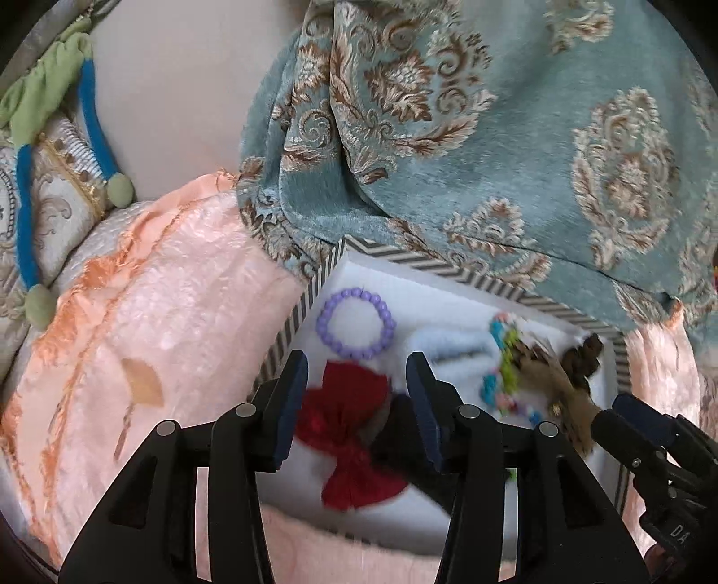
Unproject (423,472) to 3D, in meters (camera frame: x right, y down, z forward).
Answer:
(0.041, 0.108, 0.139)

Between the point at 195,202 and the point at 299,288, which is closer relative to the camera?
the point at 299,288

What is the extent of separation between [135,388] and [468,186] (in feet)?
1.293

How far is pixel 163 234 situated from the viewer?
0.287m

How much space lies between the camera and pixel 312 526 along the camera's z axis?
0.402 ft

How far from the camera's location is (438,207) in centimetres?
27.9

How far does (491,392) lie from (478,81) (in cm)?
27.9

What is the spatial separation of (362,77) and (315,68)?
48mm

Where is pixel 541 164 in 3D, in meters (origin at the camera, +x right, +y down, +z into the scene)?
(0.199, -0.139, 0.222)

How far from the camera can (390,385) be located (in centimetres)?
18.9

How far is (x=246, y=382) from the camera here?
0.187m

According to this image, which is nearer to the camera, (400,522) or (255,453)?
(255,453)

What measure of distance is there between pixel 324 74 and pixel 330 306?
22.1cm

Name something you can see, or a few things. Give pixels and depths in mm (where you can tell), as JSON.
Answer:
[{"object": "peach bedcover", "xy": [134, 351], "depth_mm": 207}, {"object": "teal patterned blanket", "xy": [493, 135], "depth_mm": 220}, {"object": "purple bead bracelet", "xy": [356, 322]}, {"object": "red bow", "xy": [348, 431], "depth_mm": 163}]

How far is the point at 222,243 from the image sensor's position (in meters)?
0.293

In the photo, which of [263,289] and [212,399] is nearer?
[212,399]

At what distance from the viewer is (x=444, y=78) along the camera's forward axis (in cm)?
20.9

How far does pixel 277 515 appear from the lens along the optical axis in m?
0.136
